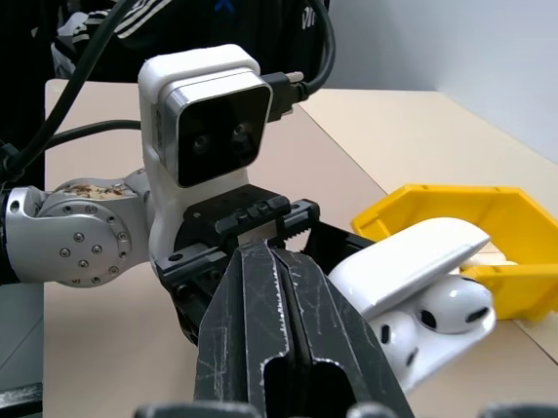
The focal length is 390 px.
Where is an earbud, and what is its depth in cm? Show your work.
Location: (453, 306)
Edge pixels: (429, 329), (477, 281)
Apparent size = √((477 - 429)² + (329 - 281)²) = 68 px
Real size ≈ 2.0 cm
Distance = focal length × real size / apparent size = 390 × 2.0 / 68 = 11.5 cm
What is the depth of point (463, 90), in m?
0.77
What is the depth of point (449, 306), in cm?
11.0
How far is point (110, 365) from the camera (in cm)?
26.2
